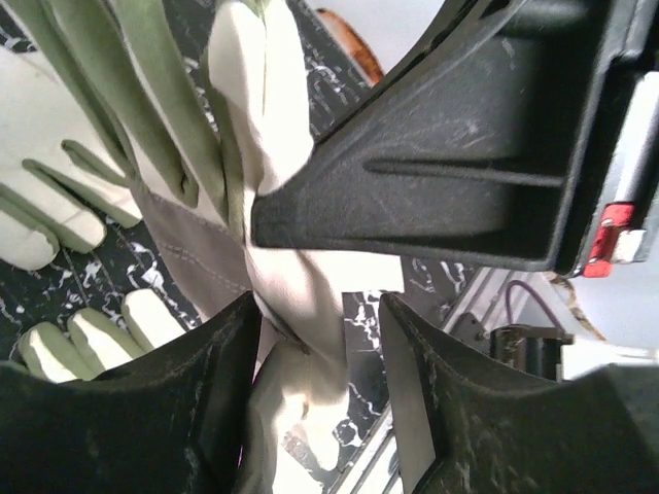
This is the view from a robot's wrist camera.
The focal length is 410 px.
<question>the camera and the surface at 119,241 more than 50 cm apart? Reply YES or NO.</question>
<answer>NO</answer>
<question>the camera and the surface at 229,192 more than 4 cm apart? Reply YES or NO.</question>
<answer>YES</answer>
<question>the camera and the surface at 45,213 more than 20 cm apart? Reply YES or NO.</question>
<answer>YES</answer>
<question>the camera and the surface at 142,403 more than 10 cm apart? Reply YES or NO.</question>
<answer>NO</answer>
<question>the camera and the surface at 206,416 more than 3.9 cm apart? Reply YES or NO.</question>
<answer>YES</answer>
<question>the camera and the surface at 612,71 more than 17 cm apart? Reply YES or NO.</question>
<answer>NO</answer>
